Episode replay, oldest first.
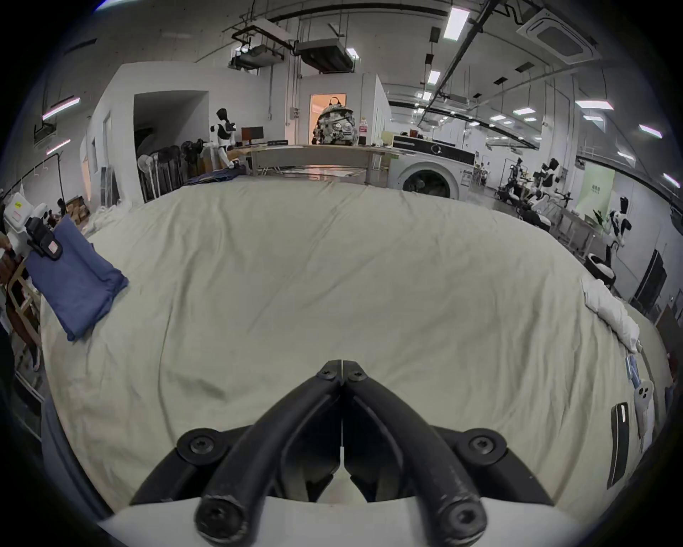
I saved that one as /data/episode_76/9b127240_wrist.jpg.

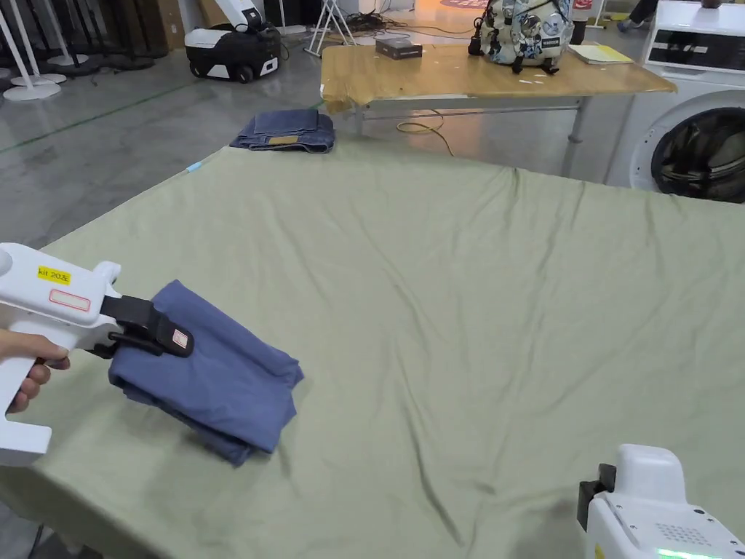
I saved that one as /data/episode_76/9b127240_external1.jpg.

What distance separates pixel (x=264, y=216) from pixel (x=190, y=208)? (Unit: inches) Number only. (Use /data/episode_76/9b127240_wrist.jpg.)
12.4
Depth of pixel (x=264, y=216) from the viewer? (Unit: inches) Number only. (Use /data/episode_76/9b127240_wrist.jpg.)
18.5
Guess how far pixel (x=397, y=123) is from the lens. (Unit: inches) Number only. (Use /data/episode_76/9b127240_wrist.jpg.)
231.9
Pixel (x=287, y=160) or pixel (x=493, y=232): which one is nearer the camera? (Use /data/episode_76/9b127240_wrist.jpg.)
pixel (x=493, y=232)
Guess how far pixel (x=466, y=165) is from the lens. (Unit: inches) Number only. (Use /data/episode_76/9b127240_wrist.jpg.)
42.0
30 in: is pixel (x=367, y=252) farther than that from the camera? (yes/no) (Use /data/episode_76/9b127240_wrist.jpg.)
No
